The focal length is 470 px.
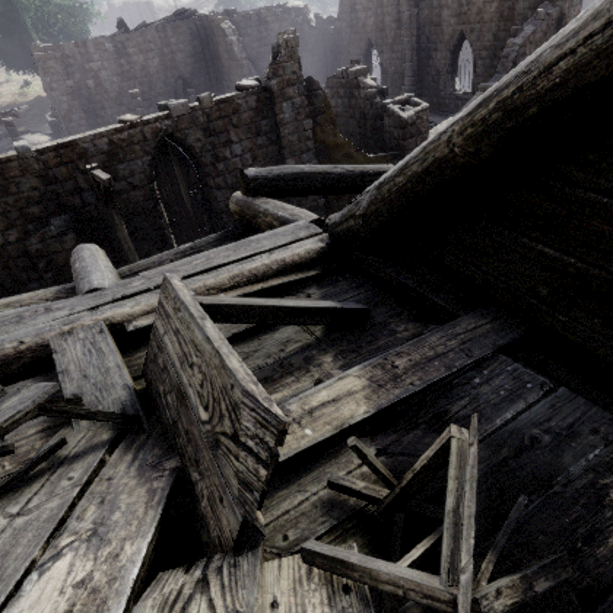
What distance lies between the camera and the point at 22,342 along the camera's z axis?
3.50 meters

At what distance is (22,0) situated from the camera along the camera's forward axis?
39.8 m

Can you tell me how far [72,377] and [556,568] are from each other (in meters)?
2.96

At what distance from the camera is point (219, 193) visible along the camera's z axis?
1686cm

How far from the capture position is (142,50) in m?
31.8

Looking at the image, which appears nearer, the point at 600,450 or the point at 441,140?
the point at 600,450

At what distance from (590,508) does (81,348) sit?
10.6 feet

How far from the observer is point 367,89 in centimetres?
2116

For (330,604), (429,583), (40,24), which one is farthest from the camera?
(40,24)

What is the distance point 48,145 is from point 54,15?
35489mm

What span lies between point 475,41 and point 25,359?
29.6m

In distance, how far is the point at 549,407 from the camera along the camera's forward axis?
225cm

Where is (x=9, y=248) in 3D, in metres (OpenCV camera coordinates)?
(-8.50, -1.57, 14.15)

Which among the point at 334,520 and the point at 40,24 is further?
the point at 40,24

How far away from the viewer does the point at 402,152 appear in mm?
20126

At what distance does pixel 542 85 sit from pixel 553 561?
186 cm

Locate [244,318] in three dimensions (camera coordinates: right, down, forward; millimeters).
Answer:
(-399, 95, 3102)

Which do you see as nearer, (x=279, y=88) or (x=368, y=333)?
(x=368, y=333)

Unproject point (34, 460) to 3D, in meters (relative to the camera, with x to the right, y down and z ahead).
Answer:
(-1.24, 0.72, 2.16)

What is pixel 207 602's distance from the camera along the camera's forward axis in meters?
1.34

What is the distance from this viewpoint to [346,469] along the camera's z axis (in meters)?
2.14

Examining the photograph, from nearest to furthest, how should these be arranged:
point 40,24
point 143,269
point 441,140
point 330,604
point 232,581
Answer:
point 330,604 → point 232,581 → point 441,140 → point 143,269 → point 40,24

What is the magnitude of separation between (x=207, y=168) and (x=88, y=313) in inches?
532
